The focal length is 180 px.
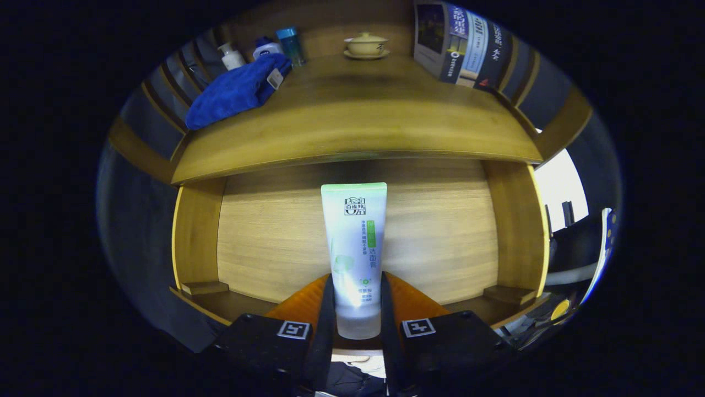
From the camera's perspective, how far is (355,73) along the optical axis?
0.21 meters

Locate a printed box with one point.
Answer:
(460, 47)

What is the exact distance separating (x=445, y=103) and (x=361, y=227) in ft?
0.66

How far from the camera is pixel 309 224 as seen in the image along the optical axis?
234mm

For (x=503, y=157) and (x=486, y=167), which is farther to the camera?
(x=486, y=167)

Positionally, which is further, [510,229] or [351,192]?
[510,229]

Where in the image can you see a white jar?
(266, 48)

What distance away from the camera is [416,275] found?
0.21 metres

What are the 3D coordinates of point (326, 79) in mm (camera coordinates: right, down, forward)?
(-46, -220, 207)

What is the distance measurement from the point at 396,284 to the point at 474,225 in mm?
173

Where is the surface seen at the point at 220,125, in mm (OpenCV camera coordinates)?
(-215, -145, 194)

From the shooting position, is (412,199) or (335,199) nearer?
(335,199)

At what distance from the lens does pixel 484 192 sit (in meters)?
0.22

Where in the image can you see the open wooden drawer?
[193,237]

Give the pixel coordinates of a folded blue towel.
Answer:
(234,91)

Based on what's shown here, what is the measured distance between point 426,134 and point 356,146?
7.1 centimetres

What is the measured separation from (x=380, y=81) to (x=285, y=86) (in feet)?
0.49

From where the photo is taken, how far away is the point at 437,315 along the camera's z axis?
70mm

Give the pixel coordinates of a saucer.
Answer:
[365,55]

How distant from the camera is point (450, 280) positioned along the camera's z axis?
0.20 meters

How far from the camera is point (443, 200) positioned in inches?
8.89

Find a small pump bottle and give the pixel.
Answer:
(231,55)

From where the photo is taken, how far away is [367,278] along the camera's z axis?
111 millimetres
